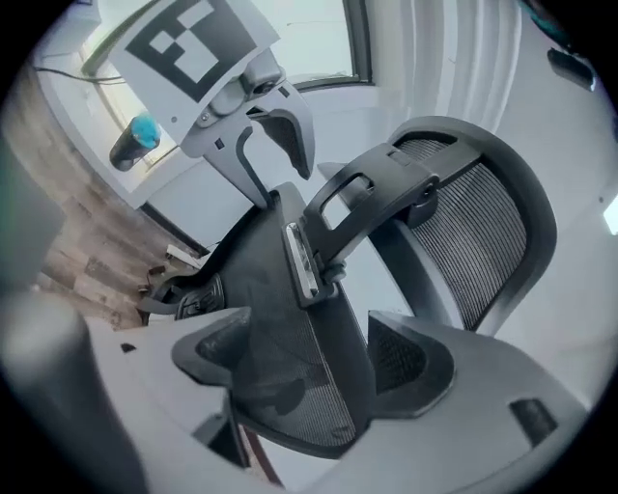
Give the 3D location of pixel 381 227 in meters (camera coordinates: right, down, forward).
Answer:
(0.059, -0.013, 0.112)

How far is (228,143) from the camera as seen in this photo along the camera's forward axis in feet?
0.322

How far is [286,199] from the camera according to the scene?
0.271 m

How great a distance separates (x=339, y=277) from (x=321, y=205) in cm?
6.6

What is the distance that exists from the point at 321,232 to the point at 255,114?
128mm

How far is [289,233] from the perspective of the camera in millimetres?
172

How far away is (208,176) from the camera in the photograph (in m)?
0.704

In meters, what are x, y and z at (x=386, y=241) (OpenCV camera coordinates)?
(0.061, -0.001, 0.107)

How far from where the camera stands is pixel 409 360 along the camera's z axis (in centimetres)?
4.4

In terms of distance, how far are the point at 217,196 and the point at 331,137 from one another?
2.641ft

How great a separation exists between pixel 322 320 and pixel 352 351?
0.140ft

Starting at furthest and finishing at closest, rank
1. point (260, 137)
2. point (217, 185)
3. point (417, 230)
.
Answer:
point (217, 185)
point (260, 137)
point (417, 230)

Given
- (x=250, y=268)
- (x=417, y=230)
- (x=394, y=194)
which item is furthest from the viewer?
(x=250, y=268)

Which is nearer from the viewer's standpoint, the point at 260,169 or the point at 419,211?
the point at 419,211

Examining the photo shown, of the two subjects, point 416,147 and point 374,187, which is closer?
point 374,187

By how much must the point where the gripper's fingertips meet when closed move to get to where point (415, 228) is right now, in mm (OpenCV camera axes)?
(99, -66, 3)

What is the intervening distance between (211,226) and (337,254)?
1.171 meters

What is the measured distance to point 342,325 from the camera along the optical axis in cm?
12.7

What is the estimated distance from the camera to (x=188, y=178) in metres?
0.665

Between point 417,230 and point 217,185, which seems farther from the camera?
point 217,185

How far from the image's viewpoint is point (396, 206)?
8.6cm

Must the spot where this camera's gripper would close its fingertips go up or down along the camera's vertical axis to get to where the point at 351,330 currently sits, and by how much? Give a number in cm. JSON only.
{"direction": "down", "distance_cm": 2.9}

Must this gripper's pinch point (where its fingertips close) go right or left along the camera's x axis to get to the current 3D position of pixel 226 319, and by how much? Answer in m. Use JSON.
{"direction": "left", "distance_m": 0.035}

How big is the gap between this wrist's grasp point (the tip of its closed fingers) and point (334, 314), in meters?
0.045

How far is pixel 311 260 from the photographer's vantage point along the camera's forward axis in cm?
13.6

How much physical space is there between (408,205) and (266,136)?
82.3cm

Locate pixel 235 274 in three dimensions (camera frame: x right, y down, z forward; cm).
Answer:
(-18.2, 7.6, 33.2)
